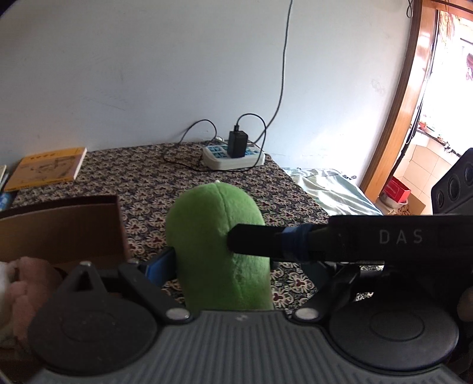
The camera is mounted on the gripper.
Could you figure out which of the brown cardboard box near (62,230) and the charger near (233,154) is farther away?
charger
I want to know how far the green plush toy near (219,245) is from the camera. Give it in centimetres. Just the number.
12.5
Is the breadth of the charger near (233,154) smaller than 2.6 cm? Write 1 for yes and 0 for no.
0
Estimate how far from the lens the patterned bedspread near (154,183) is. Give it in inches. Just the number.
19.0
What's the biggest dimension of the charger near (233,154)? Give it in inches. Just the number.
2.9
